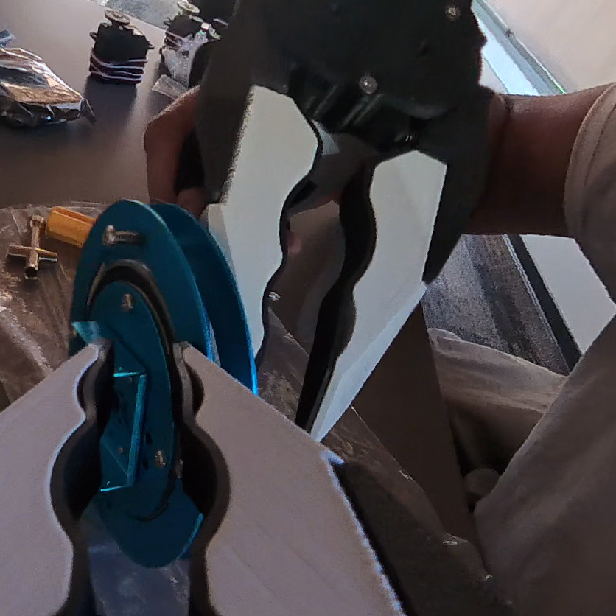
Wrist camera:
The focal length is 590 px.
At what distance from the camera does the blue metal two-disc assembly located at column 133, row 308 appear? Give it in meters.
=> Its depth is about 0.159 m.
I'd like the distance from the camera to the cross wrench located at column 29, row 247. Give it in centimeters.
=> That's 30.5 cm.
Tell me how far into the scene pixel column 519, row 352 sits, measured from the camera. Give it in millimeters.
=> Somewhere near 2184 mm.
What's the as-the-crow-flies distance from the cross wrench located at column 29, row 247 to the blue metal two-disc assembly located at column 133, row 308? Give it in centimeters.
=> Around 18.2 cm, point to point.
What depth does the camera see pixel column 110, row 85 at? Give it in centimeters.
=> About 51.2 cm.
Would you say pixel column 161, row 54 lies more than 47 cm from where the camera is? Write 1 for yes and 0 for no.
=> 1
